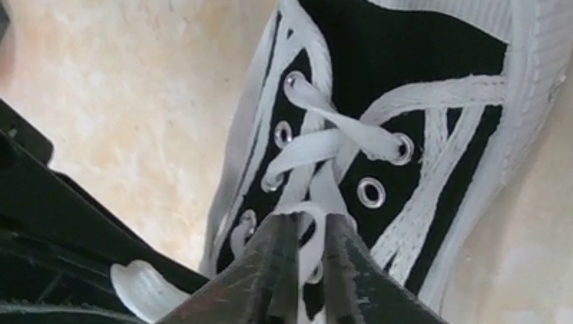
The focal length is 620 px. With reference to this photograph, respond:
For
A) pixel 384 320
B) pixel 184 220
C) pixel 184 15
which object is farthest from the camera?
pixel 184 220

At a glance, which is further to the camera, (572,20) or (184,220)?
(184,220)

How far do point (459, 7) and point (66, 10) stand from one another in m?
0.27

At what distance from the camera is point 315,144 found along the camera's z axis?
179mm

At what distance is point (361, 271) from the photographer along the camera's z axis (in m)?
0.10

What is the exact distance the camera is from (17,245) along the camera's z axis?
0.485 feet

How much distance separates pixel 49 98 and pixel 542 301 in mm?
314

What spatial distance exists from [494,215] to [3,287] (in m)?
0.15

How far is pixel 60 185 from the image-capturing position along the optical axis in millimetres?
154

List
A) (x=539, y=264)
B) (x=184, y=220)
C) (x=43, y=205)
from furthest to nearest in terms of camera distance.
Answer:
(x=184, y=220), (x=539, y=264), (x=43, y=205)

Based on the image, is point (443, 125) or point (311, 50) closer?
point (443, 125)

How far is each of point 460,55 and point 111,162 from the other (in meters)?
0.26

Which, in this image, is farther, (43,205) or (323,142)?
(323,142)

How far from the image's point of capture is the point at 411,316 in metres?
0.09

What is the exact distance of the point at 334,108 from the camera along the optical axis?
0.588 feet

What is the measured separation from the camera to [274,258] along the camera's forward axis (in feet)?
0.37

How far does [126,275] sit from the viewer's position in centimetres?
15.3

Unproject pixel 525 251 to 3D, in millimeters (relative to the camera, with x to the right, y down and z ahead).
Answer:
(80, 30, 204)

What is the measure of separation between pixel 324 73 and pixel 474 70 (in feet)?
0.15

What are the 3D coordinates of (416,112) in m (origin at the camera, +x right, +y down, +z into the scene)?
(0.034, -0.013, 0.160)

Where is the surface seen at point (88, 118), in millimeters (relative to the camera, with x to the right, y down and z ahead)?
(-115, -26, 369)

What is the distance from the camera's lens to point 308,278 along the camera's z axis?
7.14 inches
